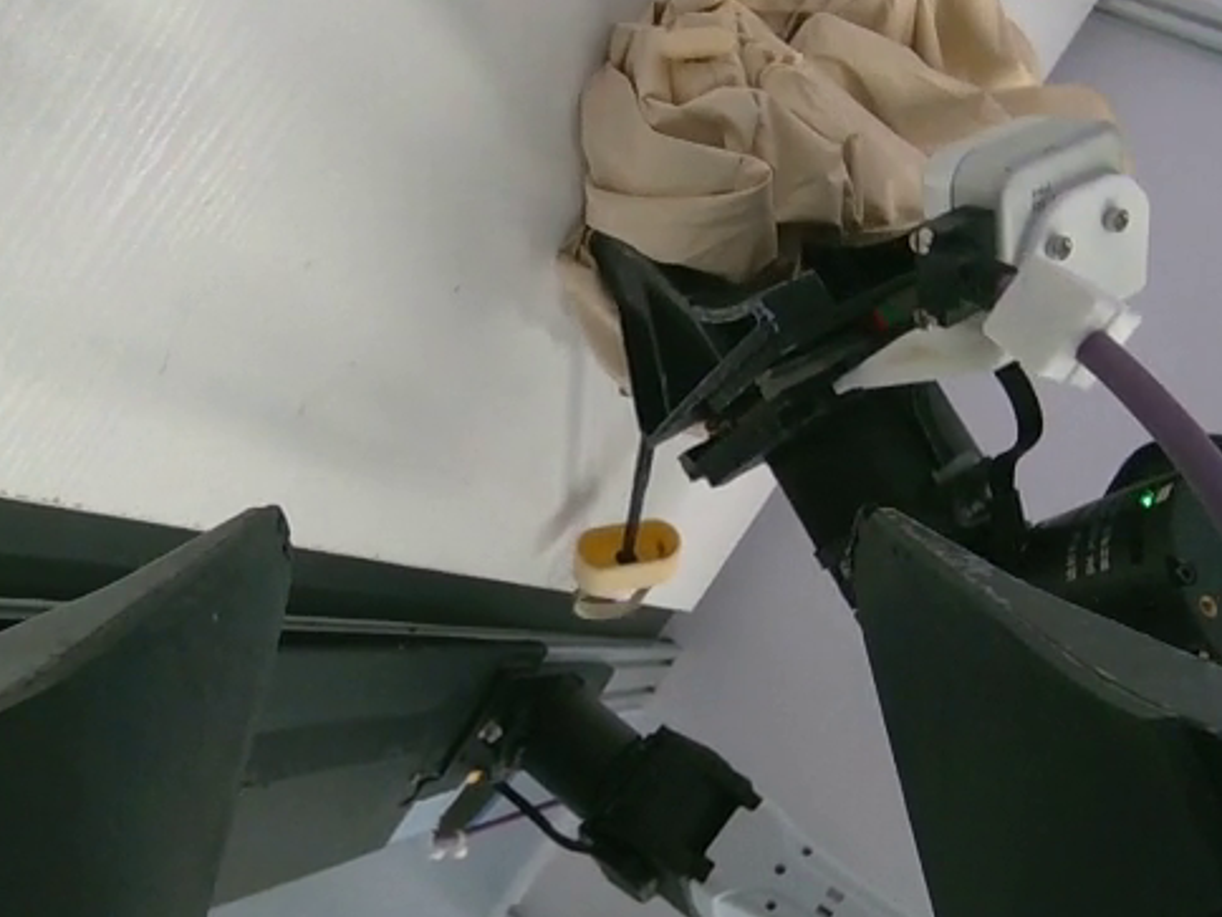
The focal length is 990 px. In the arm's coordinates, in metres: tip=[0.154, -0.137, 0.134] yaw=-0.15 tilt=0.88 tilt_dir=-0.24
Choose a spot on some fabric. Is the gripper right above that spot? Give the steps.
Fabric: at (781, 97)
Where the gripper would land: (74, 143)
Gap right in the picture ≈ 0.178 m
Gap up in the picture ≈ -0.065 m (measured in the arm's xy plane; from this camera angle, the point appears above the landing spot)
Picture right, in the arm's axes = (cos(yaw), sin(yaw)) = (cos(-0.15), sin(-0.15)) = (0.989, -0.149)
Picture up, in the arm's axes = (-sin(yaw), cos(yaw)) = (0.149, 0.989)
Move = gap right × picture right + gap up × picture up = 0.178 × (0.989, -0.149) + (-0.065) × (0.149, 0.989) = (0.166, -0.091) m
Goal = tip + move = (0.154, -0.137) + (0.166, -0.091) = (0.320, -0.228) m
Length of the move = √(0.166² + (-0.091)²) = 0.189 m
Lined up (within 0.02 m)? 0.189 ≥ 0.02, so no
